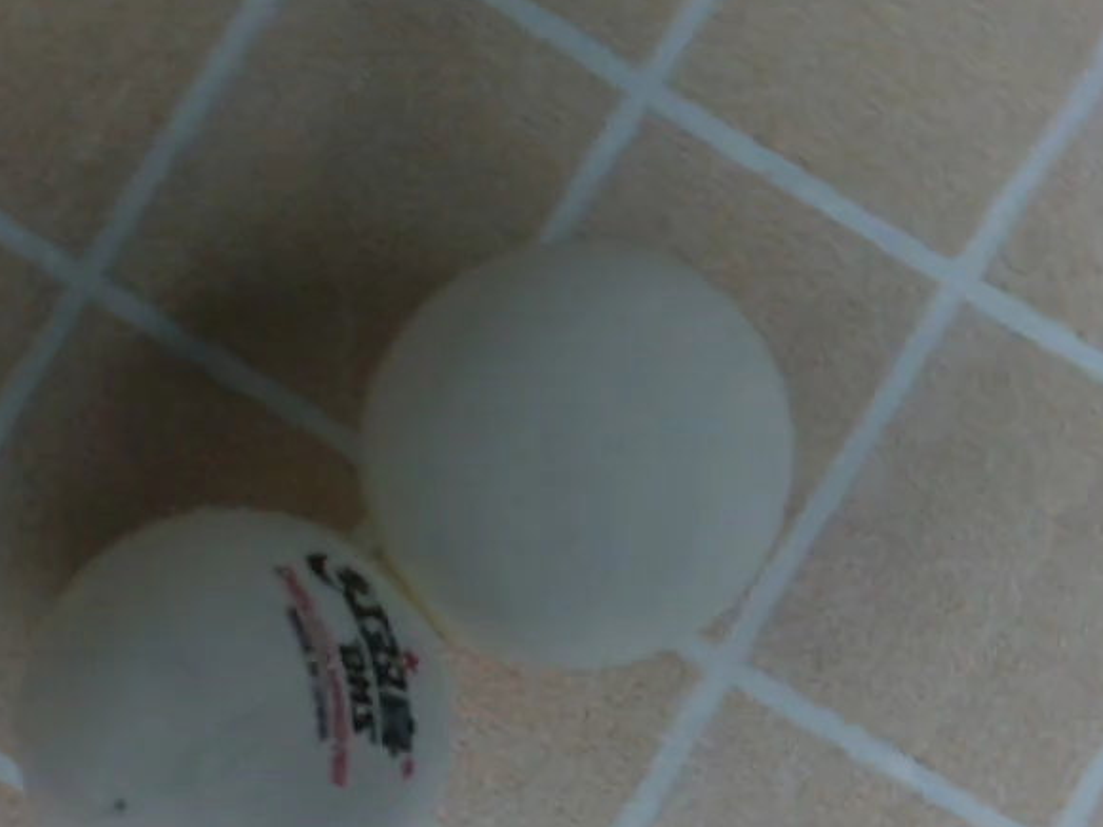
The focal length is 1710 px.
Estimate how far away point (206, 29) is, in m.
0.18
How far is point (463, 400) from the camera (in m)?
0.15
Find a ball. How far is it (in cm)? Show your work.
Position in the image: (580, 438)
Opposite edges: (368, 500), (789, 412)
Size in the image = sqrt((789 - 368)**2 + (500 - 412)**2) = 430 px
Physical size ~ 3.8 cm
Depth = focal length * physical size / size in the image = 1710 * 3.8 / 430 = 15.1 cm
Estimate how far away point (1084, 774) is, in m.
0.18
